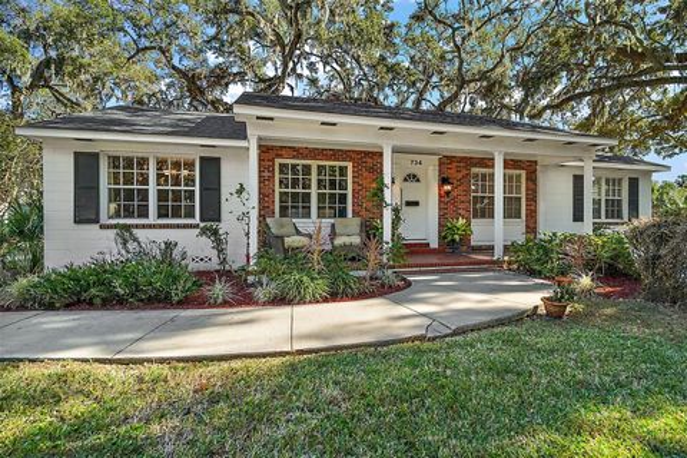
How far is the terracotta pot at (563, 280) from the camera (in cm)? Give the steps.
Edges: (553, 281), (573, 279)
Physical span ~ 26.2 cm
Apparent span = sqrt((573 - 553)**2 + (281 - 279)**2) = 20 px
Focal length ~ 380 px
Depth = focal length * physical span / apparent span = 380 * 26.2 / 20 = 497.8 cm
